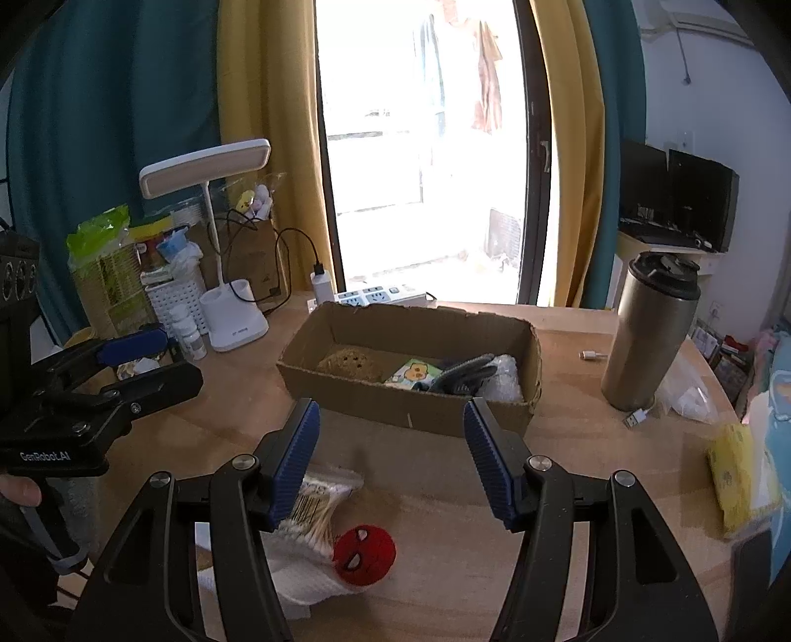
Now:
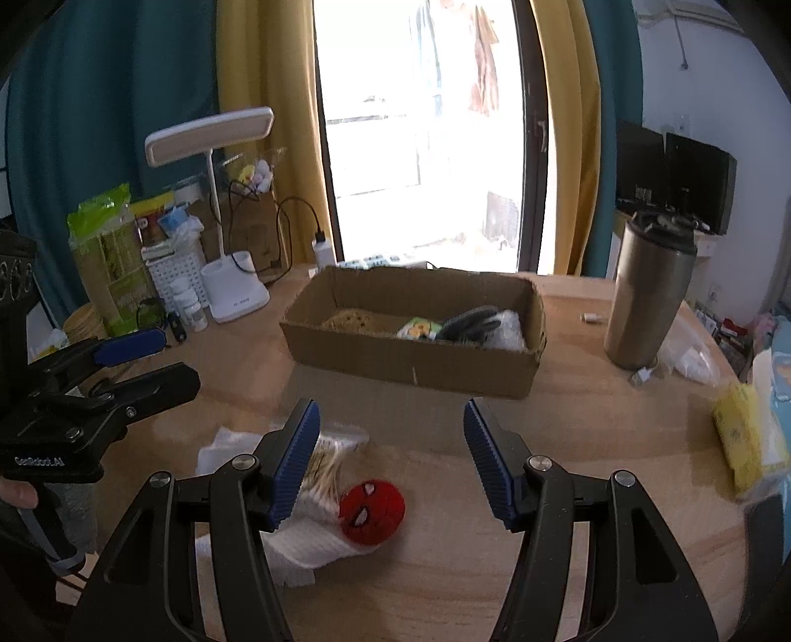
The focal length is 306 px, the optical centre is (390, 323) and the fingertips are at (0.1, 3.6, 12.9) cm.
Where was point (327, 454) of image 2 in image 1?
[323, 499]
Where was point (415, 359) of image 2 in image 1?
[409, 407]
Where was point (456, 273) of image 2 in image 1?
[454, 313]
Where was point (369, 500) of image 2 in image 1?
[362, 546]
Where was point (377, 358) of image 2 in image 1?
[373, 403]
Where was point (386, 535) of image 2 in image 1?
[377, 578]
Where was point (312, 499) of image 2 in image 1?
[307, 544]
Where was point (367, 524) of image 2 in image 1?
[359, 567]
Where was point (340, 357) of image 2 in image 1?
[336, 399]
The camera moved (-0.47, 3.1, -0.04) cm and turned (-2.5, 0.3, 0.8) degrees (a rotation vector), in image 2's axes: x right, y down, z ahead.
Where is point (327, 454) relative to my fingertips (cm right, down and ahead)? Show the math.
In image 1: (323, 499)
Lens distortion: too large to triangulate
Depth ≈ 21.2 cm
Right of the camera ≈ -4.8 cm
Down from the camera ≈ 9.9 cm
From the fingertips = (right, down, depth) − fingertips = (-4.8, 9.9, 21.2) − (0.1, 3.6, 12.9) = (-4.9, 6.3, 8.3) cm
Would closing now pinch that exact spot? no
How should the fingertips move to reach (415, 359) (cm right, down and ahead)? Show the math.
In image 1: (409, 407)
Lens distortion: small
Without the rotation = (409, 407) rotated by (2.5, -0.3, -0.8) degrees = (408, 393)
Parallax in y = 393 − 359 = 34 px
Pixels from centre = 393 − 323 = 70 px
Depth = (focal length × move down − pixels from centre × move ahead) ÷ parallax = (306 × 3.1 − 70 × (-0.04)) ÷ 34 = (948.6 − (-2.8)) ÷ 34 = 951.4 ÷ 34 = 28.0 cm
Right of the camera = (x − centre x) × depth ÷ focal length = (415 − 390) × 28.0 ÷ 306 = 2.3 cm
Down from the camera = (y − centre y) × depth ÷ focal length = (359 − 323) × 28.0 ÷ 306 = 3.3 cm
From the fingertips = (right, down, depth) − fingertips = (2.3, 3.3, 28.0) − (0.1, 3.6, 12.9) = (2.2, -0.3, 15.1) cm
Would closing now pinch that exact spot? no
